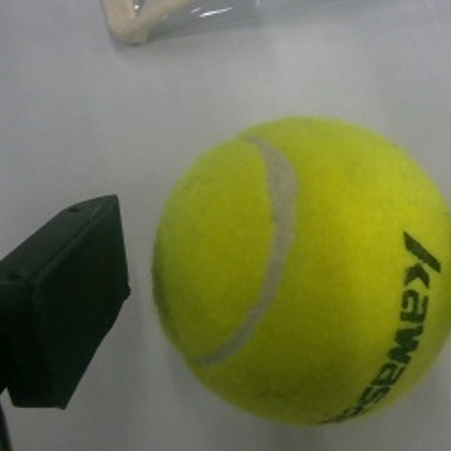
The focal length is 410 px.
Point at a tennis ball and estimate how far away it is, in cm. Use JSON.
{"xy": [307, 252], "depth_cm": 6.5}
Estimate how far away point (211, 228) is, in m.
0.071
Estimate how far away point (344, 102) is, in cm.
13.4
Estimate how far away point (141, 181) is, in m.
0.133
